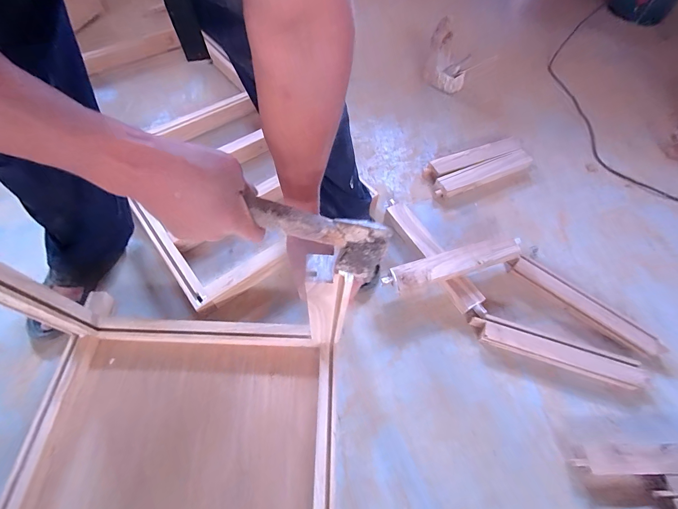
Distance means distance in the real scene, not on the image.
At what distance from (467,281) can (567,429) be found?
1.177 ft

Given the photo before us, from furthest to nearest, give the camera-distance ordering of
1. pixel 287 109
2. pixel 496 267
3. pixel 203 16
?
pixel 496 267
pixel 203 16
pixel 287 109

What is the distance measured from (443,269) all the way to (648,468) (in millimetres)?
535

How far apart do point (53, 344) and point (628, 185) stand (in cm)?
171.0

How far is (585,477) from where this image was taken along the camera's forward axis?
62.4 cm

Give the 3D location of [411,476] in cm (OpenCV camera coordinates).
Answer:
(14.1, 43.2, 62.2)

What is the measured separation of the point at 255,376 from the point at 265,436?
0.382 ft

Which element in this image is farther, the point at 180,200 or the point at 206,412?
the point at 206,412

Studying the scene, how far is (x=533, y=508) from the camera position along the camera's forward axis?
1.959 ft

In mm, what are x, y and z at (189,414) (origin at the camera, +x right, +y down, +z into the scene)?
(-301, 322, 641)

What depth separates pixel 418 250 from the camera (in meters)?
0.844

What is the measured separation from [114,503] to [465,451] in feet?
2.134

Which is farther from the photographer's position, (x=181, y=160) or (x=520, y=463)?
(x=520, y=463)

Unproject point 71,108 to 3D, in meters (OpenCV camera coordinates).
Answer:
(-0.201, -0.110, 0.240)

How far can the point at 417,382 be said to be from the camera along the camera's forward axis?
71.2 cm

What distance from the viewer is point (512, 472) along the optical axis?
0.623 meters

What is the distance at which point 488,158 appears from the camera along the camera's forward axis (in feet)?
3.520

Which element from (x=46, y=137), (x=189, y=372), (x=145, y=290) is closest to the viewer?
(x=46, y=137)

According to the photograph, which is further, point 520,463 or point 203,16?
point 520,463

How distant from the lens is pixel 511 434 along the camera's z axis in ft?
2.158

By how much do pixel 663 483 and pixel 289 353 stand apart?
2.508 ft

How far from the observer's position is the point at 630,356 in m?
0.740

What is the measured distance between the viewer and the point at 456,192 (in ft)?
3.329
